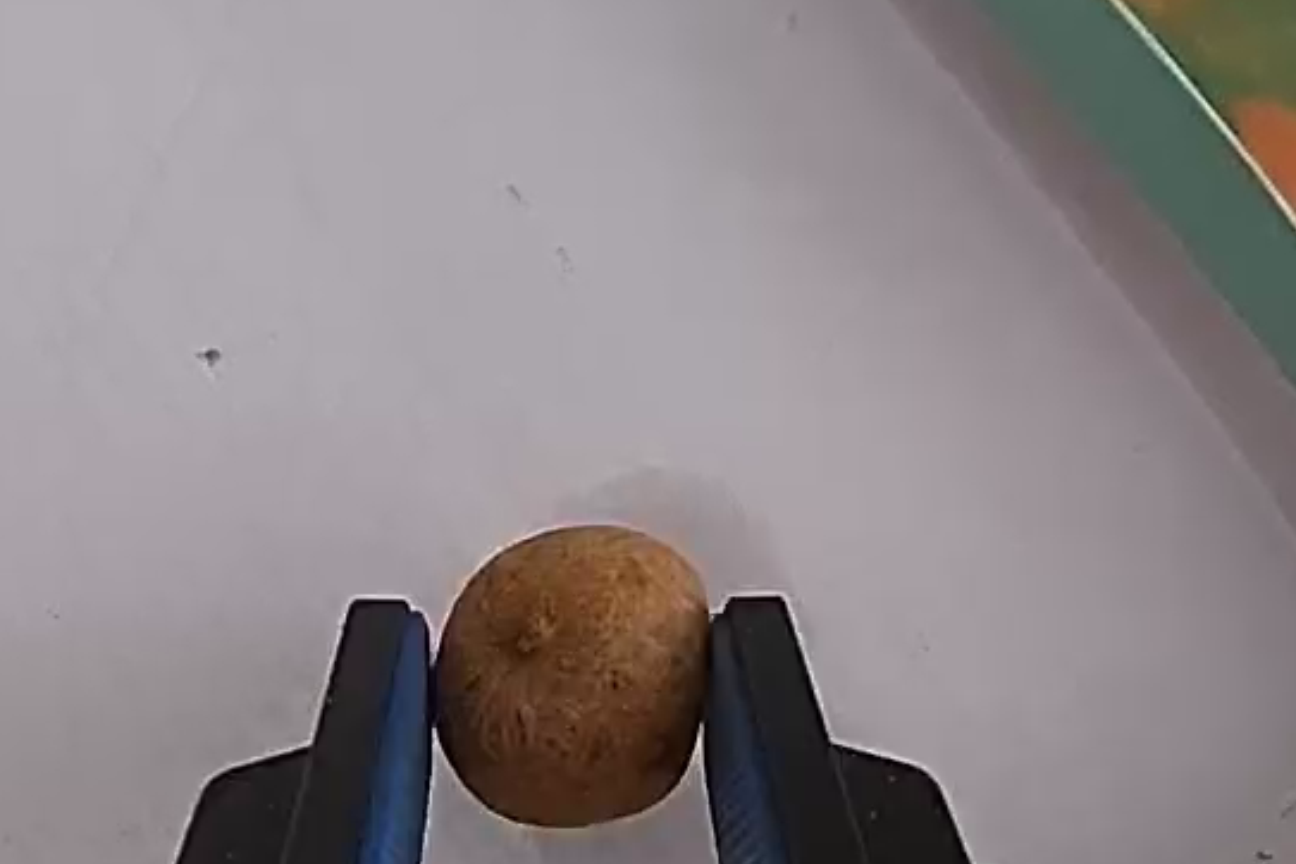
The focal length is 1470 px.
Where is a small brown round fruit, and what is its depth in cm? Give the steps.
Location: (569, 674)
Edge pixels: (571, 528), (571, 829)
Apparent size = 829 - 528 = 301 px
True size ≈ 2.6 cm
Distance = focal length × true size / apparent size = 1470 × 2.6 / 301 = 12.7 cm
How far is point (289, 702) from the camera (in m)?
0.147
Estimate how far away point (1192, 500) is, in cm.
14.5
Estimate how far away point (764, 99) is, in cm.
16.1
